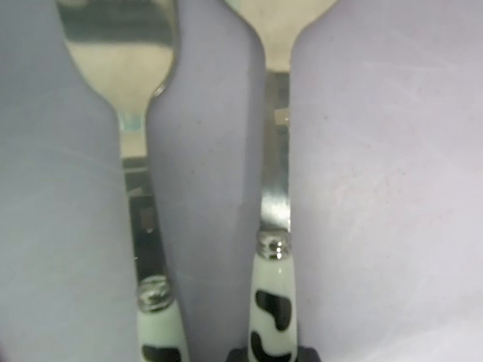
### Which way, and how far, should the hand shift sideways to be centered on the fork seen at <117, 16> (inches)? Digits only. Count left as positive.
1.3

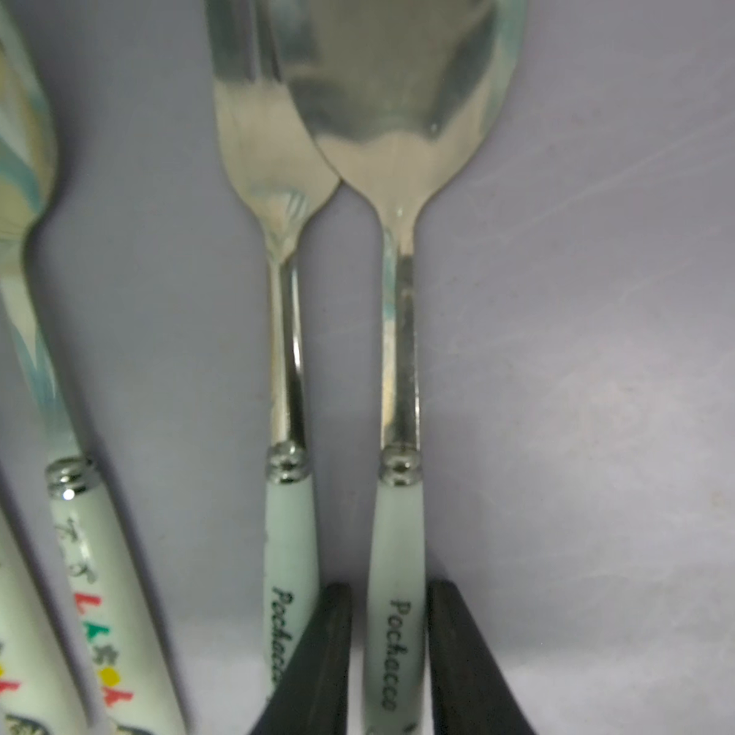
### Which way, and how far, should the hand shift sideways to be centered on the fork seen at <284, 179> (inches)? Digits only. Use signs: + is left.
0.7

